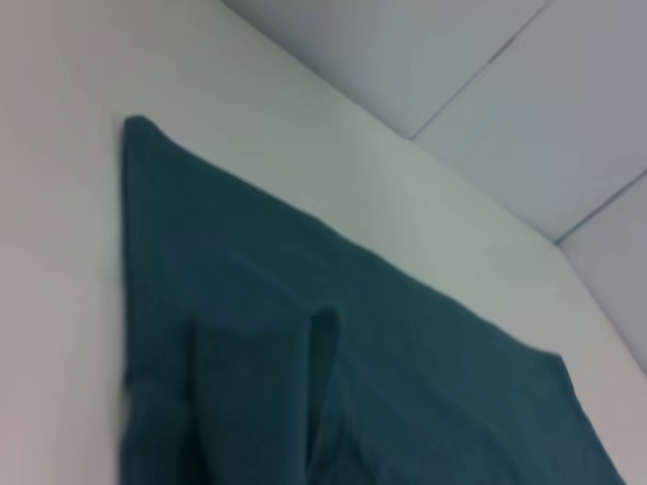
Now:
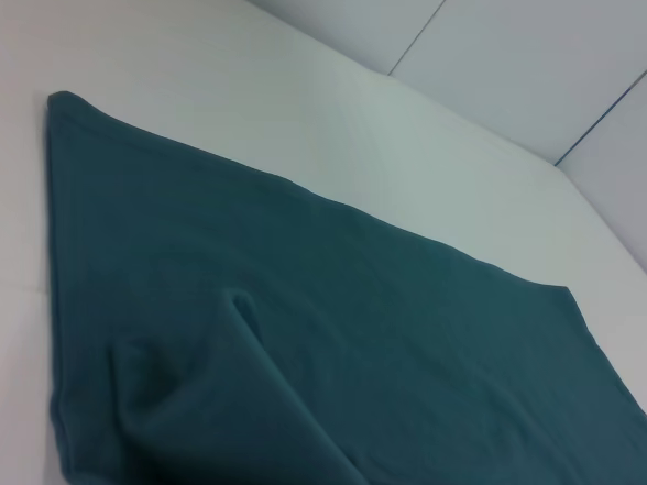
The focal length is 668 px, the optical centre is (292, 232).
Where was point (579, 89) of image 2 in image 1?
[584, 176]
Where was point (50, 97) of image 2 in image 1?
[126, 119]
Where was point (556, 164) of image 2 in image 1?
[556, 244]
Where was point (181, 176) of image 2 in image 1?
[231, 203]
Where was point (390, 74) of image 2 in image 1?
[412, 138]
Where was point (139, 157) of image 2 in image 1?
[198, 181]
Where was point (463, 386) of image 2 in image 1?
[464, 427]
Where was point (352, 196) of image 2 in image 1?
[374, 243]
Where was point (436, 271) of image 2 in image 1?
[444, 321]
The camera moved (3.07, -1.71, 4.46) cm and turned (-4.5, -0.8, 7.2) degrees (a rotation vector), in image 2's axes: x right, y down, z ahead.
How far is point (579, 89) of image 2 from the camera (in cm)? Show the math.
In image 1: (584, 176)
Lens distortion: small
With the camera's turn undone = (584, 176) rotated by (4.5, 0.8, -7.2) degrees = (586, 85)
Shift in x = 586 − 579 = 7 px, too small to triangulate
Depth ≈ 102.3 cm
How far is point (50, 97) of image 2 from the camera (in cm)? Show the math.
In image 1: (126, 119)
Lens distortion: small
With the camera's turn undone = (126, 119) rotated by (4.5, 0.8, -7.2) degrees = (117, 86)
Shift in x = 117 − 50 = 67 px
Pixels from centre = 117 − 292 = -175 px
Depth = (focal length × move right − pixels from centre × move ahead) / shift = (668 × 3.07 − (-175) × 4.46) / 67 = (2050.76 − (-780.5)) / 67 = 2831.26 / 67 = 42.3 cm
